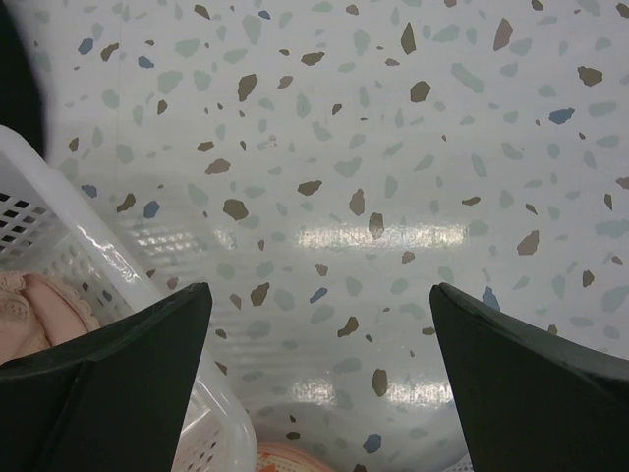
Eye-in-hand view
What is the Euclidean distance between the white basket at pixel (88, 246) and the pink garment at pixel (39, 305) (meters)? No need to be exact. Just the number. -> 0.09
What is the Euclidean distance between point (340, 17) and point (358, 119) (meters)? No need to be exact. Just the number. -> 0.09
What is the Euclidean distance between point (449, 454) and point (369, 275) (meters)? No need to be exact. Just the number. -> 0.14
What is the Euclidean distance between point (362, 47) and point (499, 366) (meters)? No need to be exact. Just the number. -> 0.29
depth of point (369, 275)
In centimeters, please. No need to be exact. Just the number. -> 30
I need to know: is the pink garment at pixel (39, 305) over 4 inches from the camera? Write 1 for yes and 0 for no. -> 1
